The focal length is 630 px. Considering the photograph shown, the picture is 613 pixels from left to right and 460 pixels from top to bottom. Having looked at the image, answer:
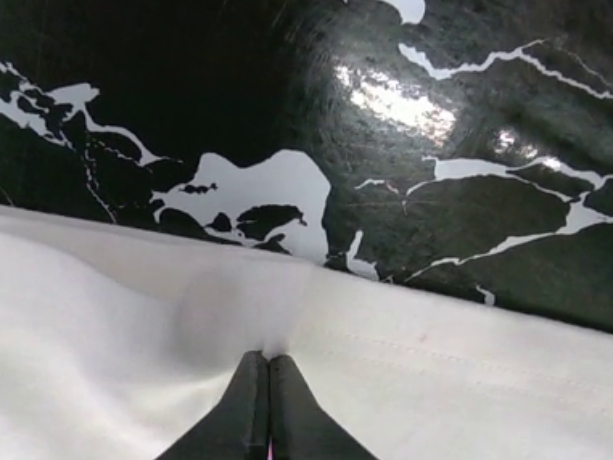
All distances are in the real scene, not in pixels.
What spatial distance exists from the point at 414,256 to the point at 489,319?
0.085 ft

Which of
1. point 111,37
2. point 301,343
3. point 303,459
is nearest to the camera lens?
point 303,459

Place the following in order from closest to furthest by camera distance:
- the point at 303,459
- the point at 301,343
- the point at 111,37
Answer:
1. the point at 303,459
2. the point at 111,37
3. the point at 301,343

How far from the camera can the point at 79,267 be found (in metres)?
0.141

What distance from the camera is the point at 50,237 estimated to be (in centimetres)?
14.0

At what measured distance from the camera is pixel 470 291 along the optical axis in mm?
156

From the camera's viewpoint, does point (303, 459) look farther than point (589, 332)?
No

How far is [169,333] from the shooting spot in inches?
5.84

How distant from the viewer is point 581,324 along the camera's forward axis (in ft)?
0.528

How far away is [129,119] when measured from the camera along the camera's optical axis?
137 millimetres

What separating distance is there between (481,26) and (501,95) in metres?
0.015

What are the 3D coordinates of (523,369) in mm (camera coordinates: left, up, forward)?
(-56, -36, 162)

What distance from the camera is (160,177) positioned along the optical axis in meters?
0.141

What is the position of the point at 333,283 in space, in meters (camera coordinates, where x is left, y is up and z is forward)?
(-0.006, -0.013, 0.150)

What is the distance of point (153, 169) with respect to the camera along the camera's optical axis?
140 mm

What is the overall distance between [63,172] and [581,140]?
0.380ft

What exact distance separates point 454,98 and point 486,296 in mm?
49

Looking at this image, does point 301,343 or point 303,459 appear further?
point 301,343

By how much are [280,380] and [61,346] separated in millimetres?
57

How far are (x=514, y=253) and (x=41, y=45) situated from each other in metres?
0.115

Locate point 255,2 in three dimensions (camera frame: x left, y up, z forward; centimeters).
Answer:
(1.1, 4.6, 13.1)

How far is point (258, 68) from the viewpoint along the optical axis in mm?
135

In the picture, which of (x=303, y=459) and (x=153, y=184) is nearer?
(x=303, y=459)
